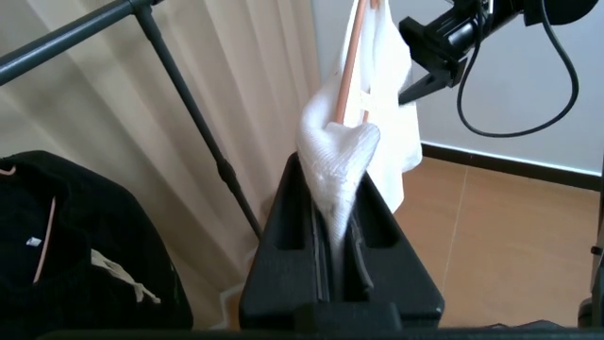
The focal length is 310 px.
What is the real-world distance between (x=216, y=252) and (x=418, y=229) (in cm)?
84.4

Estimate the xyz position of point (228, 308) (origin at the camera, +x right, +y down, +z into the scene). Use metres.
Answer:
(-0.292, 0.570, 1.252)

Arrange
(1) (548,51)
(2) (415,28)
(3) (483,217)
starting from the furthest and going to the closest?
(3) (483,217) > (1) (548,51) > (2) (415,28)

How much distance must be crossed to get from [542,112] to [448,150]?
1.260 ft

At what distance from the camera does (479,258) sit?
1169 mm

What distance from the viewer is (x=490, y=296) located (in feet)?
3.52

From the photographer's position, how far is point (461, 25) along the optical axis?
14.90 inches

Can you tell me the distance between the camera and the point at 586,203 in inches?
47.58

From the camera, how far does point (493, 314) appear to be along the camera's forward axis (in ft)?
3.39

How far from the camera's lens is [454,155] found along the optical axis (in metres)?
1.42

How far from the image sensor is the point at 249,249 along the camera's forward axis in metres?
1.26

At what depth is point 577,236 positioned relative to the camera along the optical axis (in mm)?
1134

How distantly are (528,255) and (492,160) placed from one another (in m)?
0.42

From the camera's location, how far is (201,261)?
1.05 metres

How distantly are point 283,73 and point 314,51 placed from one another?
0.846 feet

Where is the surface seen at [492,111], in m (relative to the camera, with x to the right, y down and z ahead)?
(0.754, -0.227, 1.191)

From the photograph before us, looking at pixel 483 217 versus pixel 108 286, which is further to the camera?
pixel 483 217

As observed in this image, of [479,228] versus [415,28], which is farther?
[479,228]

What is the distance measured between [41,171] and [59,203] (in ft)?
0.19

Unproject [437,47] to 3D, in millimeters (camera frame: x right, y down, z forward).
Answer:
(169, -151, 375)

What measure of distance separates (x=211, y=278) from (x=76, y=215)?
742 millimetres

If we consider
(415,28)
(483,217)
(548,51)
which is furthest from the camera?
(483,217)
